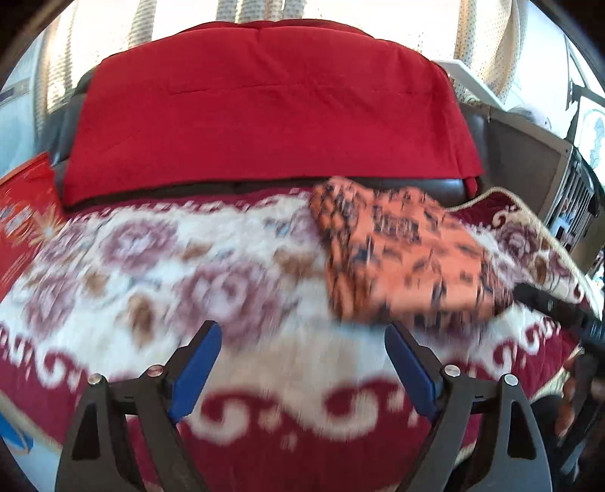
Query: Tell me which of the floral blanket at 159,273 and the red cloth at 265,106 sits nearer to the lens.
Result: The floral blanket
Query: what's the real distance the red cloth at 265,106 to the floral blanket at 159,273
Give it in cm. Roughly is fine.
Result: 45 cm
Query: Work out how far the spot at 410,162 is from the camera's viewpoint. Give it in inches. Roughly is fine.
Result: 21 in
